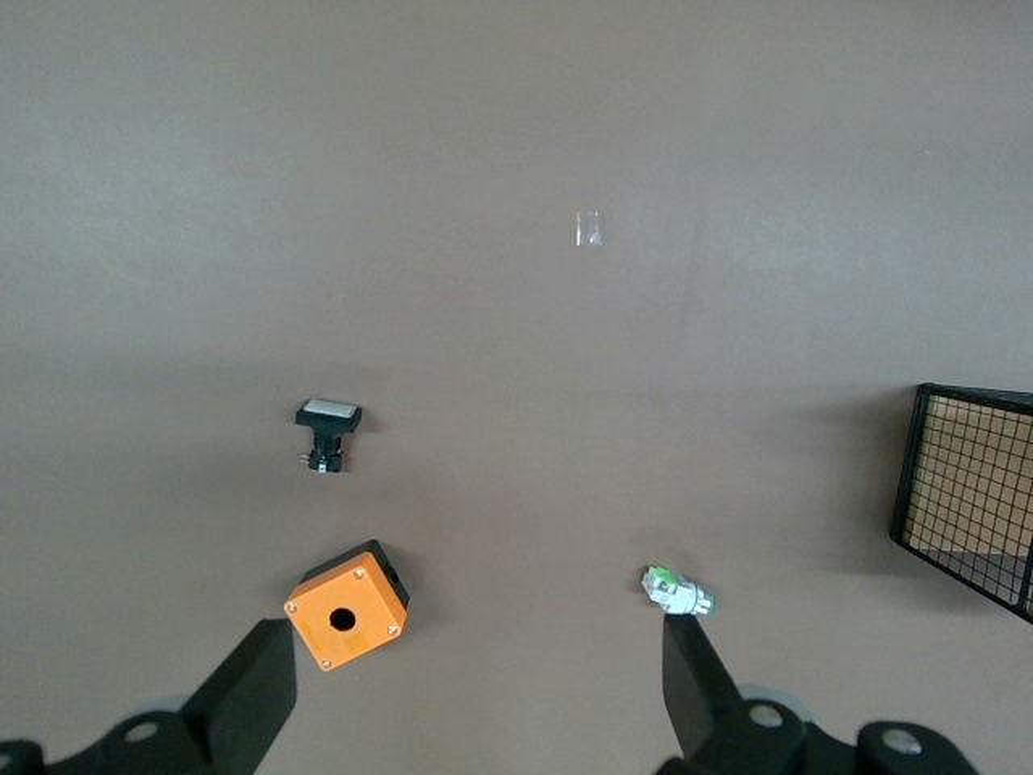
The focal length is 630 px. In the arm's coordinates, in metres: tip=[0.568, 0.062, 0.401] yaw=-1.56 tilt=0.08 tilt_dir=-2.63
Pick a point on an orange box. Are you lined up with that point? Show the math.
Orange box: pixel (346, 609)
Where the gripper would land: (492, 390)
Error right in the image ≈ -0.130 m
Error up in the image ≈ -0.179 m
Image right, in the arm's axes = (cos(yaw), sin(yaw)) = (cos(-1.56), sin(-1.56)) = (0.011, -1.000)
Image up, in the arm's axes = (-sin(yaw), cos(yaw)) = (1.000, 0.011)
Move = error right × image right + error up × image up = -0.130 × (0.011, -1.000) + (-0.179) × (1.000, 0.011) = (-0.180, 0.128) m
Goal = tip + move = (0.568, 0.062) + (-0.180, 0.128) = (0.388, 0.190) m
Distance to move = √((-0.180)² + 0.128²) = 0.221 m
Lined up (within 0.02 m)? 0.221 ≥ 0.02, so no
